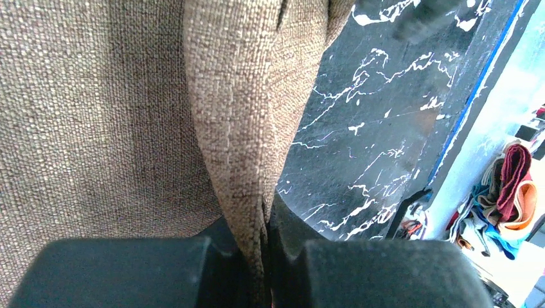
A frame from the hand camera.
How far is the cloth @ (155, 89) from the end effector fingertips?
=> 80 mm.
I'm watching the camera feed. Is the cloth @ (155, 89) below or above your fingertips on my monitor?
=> Above.
